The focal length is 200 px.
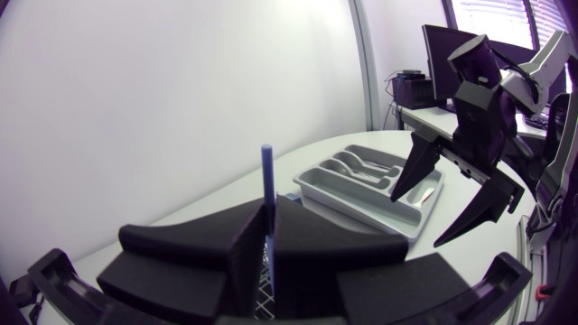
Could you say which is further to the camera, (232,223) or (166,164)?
(166,164)

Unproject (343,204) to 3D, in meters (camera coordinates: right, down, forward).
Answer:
(0.139, 0.126, 0.425)

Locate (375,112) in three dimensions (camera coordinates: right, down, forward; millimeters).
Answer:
(463, -171, 918)

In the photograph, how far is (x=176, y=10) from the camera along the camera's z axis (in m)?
0.48

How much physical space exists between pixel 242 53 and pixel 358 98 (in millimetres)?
849

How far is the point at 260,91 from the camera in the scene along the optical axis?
763 millimetres

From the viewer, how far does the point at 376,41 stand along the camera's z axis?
4.391 ft

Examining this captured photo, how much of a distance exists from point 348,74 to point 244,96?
72.1cm

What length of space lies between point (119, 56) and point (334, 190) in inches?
28.86

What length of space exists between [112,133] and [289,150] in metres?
0.70

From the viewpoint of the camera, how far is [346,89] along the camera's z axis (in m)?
1.14

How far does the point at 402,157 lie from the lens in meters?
0.55

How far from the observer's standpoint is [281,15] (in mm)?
759

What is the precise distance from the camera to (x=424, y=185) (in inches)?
18.12

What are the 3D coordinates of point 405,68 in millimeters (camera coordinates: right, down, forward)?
(1200, -758, 1591)

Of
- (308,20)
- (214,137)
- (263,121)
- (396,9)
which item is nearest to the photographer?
(214,137)

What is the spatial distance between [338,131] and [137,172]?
3.298 ft

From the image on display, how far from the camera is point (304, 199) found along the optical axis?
549mm

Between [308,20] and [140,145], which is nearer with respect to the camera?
[140,145]

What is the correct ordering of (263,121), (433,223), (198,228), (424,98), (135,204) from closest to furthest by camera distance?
1. (198,228)
2. (433,223)
3. (135,204)
4. (263,121)
5. (424,98)

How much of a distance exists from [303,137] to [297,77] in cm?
28.3

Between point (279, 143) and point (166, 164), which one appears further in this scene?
point (279, 143)

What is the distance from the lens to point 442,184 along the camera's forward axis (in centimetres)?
44.0
